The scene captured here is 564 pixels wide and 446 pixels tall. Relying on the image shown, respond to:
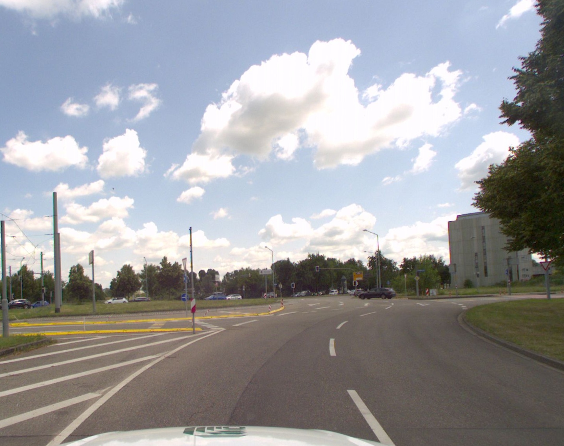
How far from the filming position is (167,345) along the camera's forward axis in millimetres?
9886

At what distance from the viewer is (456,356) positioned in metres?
8.96

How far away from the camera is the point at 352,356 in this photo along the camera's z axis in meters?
8.72

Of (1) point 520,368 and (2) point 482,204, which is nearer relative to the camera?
(1) point 520,368

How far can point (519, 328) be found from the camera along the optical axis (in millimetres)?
13374

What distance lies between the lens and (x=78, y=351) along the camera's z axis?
853 centimetres

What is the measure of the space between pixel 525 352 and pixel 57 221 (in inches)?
1050

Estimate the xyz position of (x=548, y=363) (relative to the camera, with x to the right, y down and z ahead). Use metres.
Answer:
(5.14, 2.79, 8.36)

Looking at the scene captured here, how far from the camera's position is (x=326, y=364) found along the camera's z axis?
303 inches

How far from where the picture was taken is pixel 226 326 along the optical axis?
14.8 meters

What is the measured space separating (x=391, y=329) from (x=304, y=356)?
22.1ft

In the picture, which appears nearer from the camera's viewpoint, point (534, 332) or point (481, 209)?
point (534, 332)

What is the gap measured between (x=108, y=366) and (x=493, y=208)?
14033 mm

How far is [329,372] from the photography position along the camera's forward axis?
7.07 metres

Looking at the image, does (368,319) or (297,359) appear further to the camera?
(368,319)

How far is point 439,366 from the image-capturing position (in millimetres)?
7822

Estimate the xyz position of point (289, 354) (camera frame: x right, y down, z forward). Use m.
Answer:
(0.13, 3.05, 8.79)

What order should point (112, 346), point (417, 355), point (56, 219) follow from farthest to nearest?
1. point (56, 219)
2. point (112, 346)
3. point (417, 355)

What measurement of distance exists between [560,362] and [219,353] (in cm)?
667

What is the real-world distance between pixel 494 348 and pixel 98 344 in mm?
10278

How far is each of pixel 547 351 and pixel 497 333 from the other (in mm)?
3142

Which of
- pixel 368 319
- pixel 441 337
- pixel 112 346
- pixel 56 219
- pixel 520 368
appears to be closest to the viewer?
pixel 520 368

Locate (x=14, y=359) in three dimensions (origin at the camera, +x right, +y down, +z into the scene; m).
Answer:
(-6.04, 2.99, 7.31)
